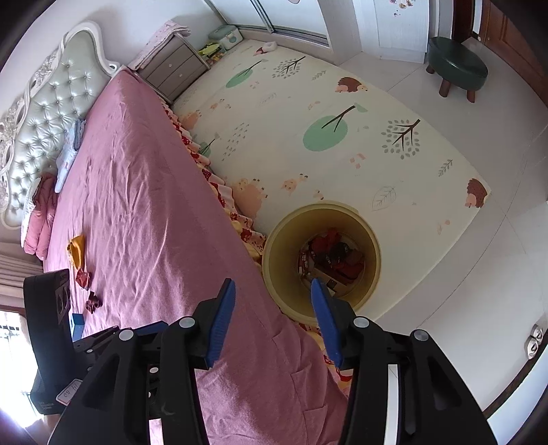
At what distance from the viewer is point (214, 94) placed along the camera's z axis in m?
1.123

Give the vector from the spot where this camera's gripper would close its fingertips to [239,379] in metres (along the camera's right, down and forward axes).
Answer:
(-0.046, 0.166, 0.102)

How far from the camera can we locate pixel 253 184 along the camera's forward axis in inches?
34.63

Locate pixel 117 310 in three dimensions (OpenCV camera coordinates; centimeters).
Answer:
(-34.5, 18.0, 35.0)

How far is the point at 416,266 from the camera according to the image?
1.965 feet

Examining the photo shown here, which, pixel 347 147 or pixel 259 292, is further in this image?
pixel 347 147

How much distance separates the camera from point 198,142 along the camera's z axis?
1063mm

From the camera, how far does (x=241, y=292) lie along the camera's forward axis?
0.349 metres

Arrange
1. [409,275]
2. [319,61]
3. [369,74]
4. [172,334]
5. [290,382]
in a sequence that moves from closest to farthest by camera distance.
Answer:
1. [172,334]
2. [290,382]
3. [409,275]
4. [369,74]
5. [319,61]

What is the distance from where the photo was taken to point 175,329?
0.076m

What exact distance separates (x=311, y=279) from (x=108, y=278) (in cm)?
62.4

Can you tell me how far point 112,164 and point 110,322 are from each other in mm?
441

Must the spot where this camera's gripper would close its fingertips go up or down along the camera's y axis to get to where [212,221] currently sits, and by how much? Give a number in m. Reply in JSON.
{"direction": "up", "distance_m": 0.055}

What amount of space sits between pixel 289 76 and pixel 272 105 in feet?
0.768

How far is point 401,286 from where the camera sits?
0.610 meters

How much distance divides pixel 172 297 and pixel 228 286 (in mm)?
239

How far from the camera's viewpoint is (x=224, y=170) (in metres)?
0.946

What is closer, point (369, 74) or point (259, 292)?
point (259, 292)

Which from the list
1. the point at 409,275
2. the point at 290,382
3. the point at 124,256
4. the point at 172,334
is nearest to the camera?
the point at 172,334

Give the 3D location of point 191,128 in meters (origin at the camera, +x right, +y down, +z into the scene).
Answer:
(-0.500, -0.622, 1.117)

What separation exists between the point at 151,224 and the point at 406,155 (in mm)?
857

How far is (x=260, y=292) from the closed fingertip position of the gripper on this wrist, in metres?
0.301

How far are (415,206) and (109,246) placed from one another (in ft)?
3.114

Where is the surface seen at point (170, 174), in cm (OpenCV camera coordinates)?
(-25.1, -13.7, 46.0)

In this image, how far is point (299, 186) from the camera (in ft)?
2.640

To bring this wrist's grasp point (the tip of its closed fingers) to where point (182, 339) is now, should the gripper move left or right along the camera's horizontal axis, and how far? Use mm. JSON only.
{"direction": "left", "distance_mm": 37}

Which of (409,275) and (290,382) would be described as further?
(409,275)
